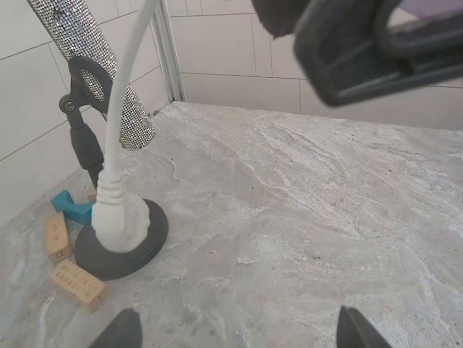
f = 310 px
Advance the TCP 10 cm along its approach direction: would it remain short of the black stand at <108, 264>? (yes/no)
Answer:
Yes.
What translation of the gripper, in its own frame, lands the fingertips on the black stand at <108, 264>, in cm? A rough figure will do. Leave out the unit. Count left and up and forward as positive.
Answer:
(+15, -19, +19)
